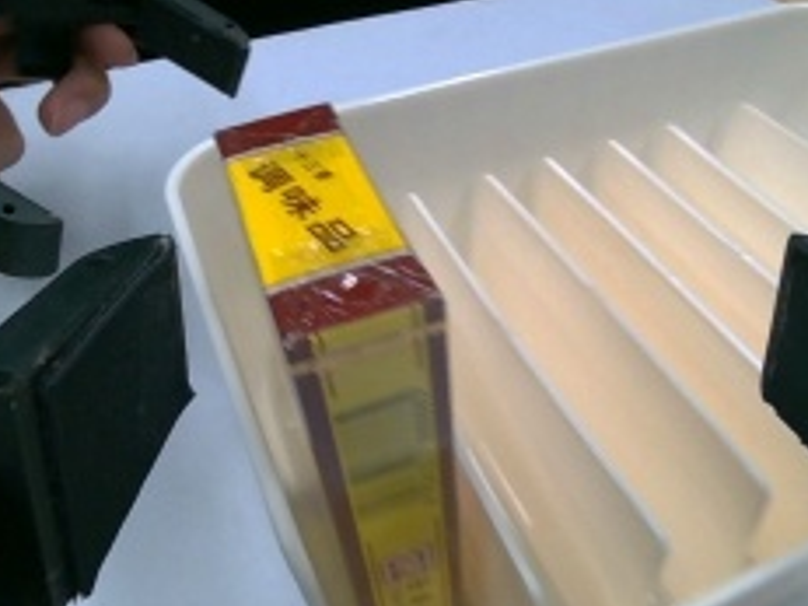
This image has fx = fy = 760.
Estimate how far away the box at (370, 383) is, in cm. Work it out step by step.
Physical size ~ 2.2 cm
Opposite edges: (302, 404), (446, 361)
Apparent size = sqrt((446 - 302)**2 + (404 - 361)**2) = 150 px
Depth = focal length * physical size / apparent size = 760 * 2.2 / 150 = 11.1 cm
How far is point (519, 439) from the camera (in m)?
0.188
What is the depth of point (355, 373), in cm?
10.9
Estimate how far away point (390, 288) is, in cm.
10.8
